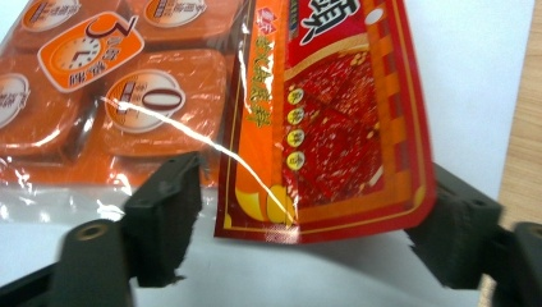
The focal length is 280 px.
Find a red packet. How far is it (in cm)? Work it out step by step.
Pixel: (326, 181)
Edges: (230, 121), (425, 121)
Size in pixels = 425 − 230 = 195 px
Actual size ≈ 8.0 cm
Distance = focal length × actual size / size in pixels = 280 × 8.0 / 195 = 11.5 cm
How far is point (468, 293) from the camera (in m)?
0.090
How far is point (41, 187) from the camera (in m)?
0.144
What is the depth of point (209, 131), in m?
0.128
